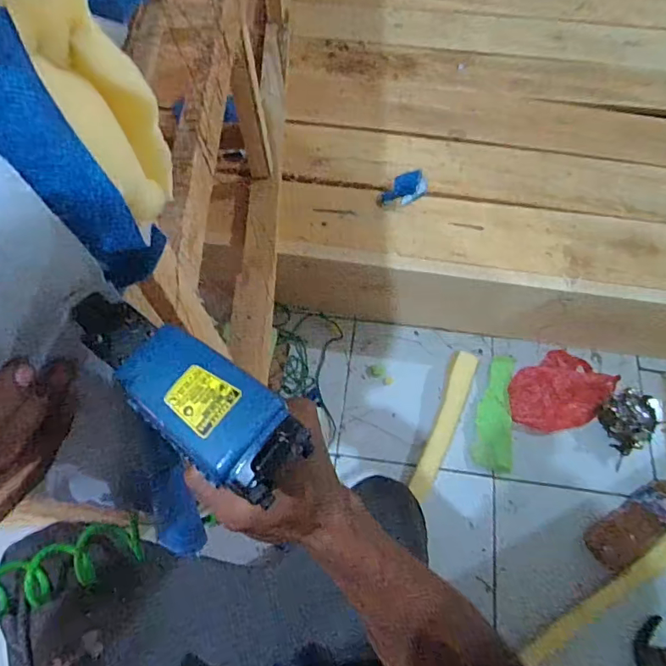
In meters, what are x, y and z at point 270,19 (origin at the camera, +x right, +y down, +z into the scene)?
(-0.146, -0.732, 1.138)

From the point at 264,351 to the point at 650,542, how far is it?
705 mm

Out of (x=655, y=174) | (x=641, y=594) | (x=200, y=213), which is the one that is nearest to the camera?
(x=200, y=213)

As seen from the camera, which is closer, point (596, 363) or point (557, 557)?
point (557, 557)

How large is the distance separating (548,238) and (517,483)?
1.451 ft

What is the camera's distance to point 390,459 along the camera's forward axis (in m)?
0.903

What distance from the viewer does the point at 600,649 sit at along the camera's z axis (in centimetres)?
76.6

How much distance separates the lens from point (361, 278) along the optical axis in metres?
1.010

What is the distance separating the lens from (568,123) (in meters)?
0.989

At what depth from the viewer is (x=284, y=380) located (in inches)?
38.72

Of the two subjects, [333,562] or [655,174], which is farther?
[655,174]

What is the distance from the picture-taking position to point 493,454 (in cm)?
89.4

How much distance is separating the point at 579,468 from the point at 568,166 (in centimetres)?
58.2

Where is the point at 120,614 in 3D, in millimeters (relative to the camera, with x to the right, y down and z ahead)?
(-234, 311, 537)

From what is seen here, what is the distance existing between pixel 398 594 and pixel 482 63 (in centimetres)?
121.1

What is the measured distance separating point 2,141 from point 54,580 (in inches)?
22.14

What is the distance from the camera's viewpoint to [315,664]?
0.560m

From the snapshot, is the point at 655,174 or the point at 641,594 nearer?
the point at 641,594

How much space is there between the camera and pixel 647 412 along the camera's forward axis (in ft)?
2.912

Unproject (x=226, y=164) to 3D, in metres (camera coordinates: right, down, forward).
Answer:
(-0.215, -0.341, 0.985)

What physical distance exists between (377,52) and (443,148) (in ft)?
1.188

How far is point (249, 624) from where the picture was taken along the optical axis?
575 mm

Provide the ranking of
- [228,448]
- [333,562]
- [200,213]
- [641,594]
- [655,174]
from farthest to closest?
[655,174]
[641,594]
[200,213]
[333,562]
[228,448]
